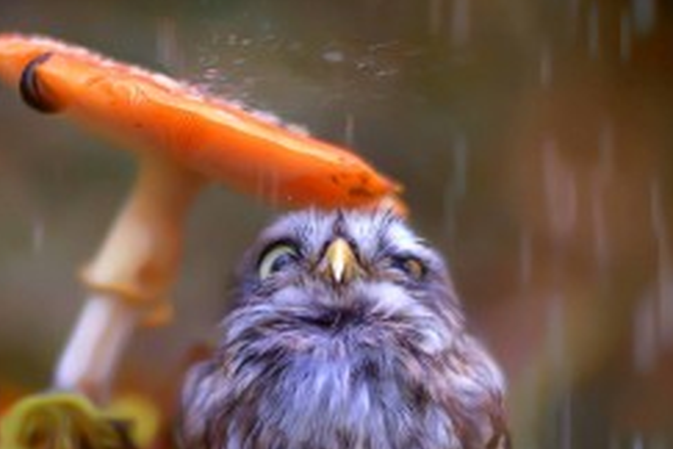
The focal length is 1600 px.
The real-world distance between the orange mushroom cap at column 184, row 123 and the mushroom stem at column 128, row 275 is approximately 0.092 m.
The orange mushroom cap lies at roughly 0.533 m from the camera.
Relative to the camera, the point at column 666, row 430 sits at a depth of 0.627 m.
Looking through the camera, the mushroom stem is about 0.604 m away.
The direct distance between the point at column 630, row 270 and the point at column 258, row 1 works out to 0.177 m.
The distance of the point at column 666, row 430 from the point at column 314, row 209 is about 0.164 m.
